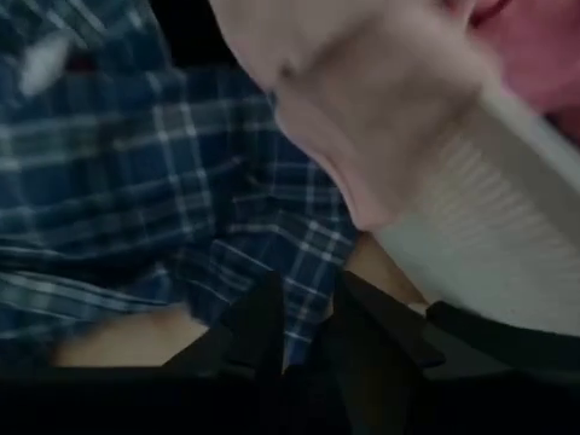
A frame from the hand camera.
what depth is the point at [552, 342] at It's about 19.9 centimeters away.
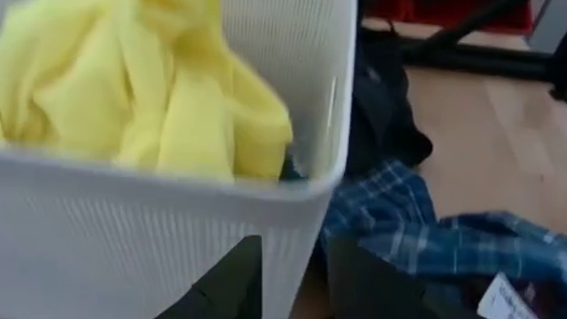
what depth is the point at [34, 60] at It's about 24.3 centimeters away.
